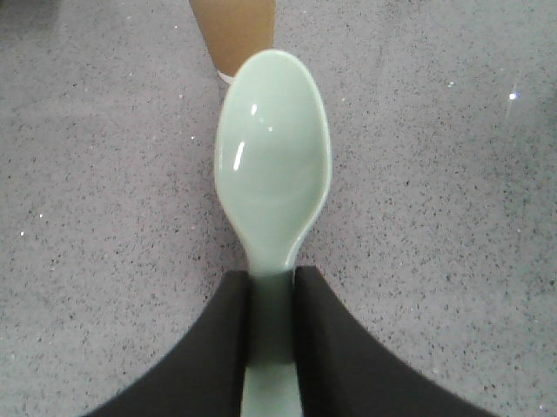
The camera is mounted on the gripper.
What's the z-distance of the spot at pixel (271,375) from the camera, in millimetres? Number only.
109
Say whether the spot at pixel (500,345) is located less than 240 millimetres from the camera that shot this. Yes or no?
no
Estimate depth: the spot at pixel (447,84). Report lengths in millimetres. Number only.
434
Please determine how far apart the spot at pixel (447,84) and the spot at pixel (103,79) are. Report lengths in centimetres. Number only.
36.2
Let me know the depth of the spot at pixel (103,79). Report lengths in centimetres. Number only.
46.8
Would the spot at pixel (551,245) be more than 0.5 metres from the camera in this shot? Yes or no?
no
